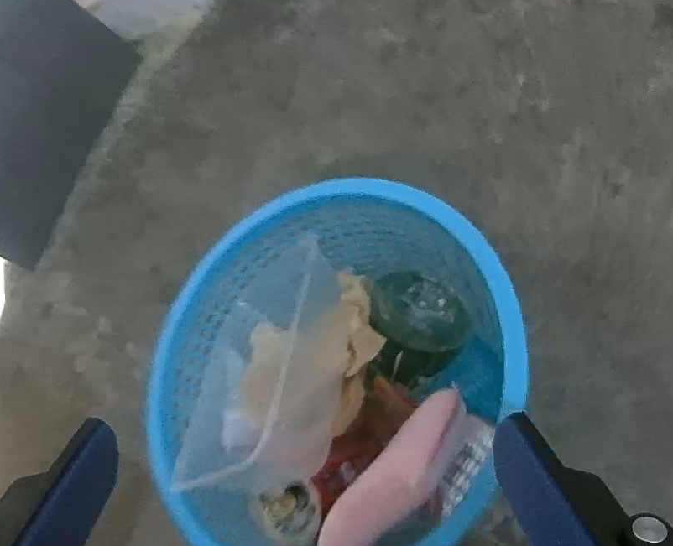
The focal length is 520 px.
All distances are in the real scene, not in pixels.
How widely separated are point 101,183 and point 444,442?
2.866 feet

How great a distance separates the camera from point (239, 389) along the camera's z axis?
1.160 feet

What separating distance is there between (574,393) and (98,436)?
0.40 meters

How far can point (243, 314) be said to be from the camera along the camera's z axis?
14.49 inches

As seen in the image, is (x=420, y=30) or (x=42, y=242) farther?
(x=42, y=242)

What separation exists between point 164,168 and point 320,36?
0.33 meters

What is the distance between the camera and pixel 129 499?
58.3 centimetres

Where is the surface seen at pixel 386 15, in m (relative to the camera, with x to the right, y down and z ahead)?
(0.077, -0.378, 0.693)

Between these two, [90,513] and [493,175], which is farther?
[493,175]

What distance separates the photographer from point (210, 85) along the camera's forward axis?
84.5 centimetres

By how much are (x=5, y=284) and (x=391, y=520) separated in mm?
1073

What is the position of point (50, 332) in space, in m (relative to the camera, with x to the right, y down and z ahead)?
(-0.501, 0.103, 0.810)

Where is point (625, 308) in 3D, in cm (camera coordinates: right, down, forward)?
(25.0, 2.8, 39.8)

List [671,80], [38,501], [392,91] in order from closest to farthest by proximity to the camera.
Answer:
[38,501] → [671,80] → [392,91]

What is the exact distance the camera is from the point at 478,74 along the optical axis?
57.1 centimetres

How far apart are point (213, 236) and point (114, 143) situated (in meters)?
0.43

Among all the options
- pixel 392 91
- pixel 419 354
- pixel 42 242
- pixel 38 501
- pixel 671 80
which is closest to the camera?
pixel 38 501

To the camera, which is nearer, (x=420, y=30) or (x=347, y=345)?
(x=347, y=345)

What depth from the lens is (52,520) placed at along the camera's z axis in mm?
73

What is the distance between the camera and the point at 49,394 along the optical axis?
749 mm

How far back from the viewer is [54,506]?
7.5cm

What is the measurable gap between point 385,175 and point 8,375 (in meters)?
0.80

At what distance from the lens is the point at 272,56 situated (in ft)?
2.58
